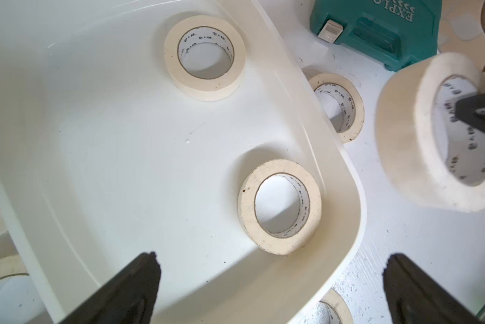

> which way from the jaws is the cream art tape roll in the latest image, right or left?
Right.
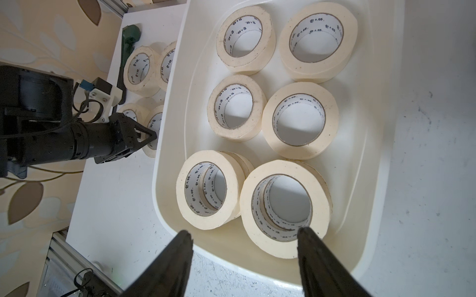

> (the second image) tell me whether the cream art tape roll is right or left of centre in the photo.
Right.
